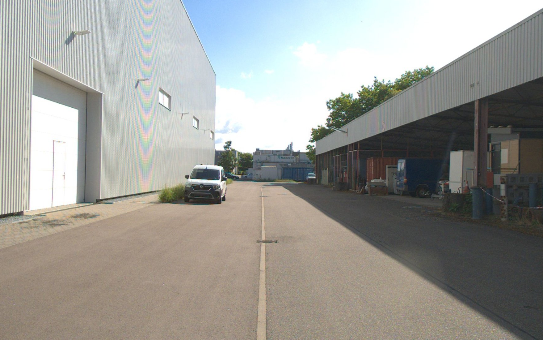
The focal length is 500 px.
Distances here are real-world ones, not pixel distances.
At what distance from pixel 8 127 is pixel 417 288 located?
37.4 feet

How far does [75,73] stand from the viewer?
58.5ft

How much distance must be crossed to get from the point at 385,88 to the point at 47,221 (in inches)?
2793

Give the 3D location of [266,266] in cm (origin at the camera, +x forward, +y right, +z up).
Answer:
(857, -10, -158)

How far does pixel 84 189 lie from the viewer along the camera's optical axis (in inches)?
822

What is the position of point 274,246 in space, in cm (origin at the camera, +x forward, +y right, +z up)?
(1104, 7, -160)

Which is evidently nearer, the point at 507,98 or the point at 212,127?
the point at 507,98

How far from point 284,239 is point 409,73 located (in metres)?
72.1

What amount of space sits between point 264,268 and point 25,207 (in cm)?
912

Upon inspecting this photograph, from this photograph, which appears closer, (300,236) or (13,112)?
(300,236)

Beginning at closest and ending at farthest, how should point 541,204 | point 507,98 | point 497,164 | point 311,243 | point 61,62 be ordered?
point 311,243
point 541,204
point 61,62
point 497,164
point 507,98

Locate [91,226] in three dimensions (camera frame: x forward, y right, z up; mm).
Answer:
(13049, -4721, -1406)

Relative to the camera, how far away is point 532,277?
7.27 meters

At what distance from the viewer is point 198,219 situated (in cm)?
1630

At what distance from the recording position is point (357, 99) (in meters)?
77.5

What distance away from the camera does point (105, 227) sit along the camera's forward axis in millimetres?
12917

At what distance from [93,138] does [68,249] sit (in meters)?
12.4

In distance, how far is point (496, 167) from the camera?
18590 mm

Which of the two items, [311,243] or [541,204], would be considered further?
[541,204]

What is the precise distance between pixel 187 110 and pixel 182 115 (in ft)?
8.54

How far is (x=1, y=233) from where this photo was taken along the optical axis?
10.9 m

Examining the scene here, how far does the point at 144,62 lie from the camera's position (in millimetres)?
28021

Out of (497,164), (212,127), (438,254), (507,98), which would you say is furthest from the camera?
(212,127)
